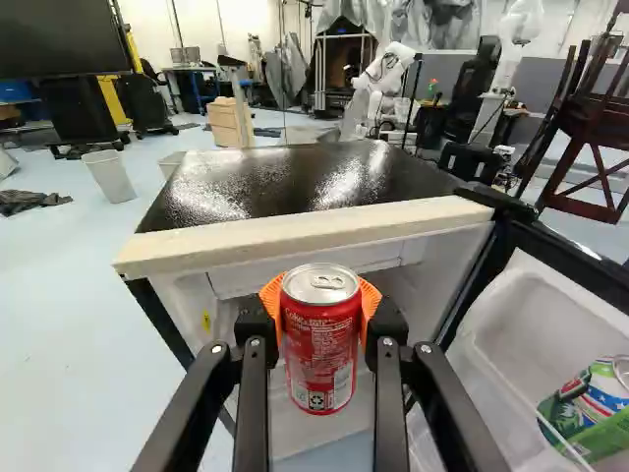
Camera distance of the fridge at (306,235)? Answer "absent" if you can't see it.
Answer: 255 mm
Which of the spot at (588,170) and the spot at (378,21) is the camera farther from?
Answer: The spot at (378,21)
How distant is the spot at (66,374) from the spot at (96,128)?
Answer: 3705 mm
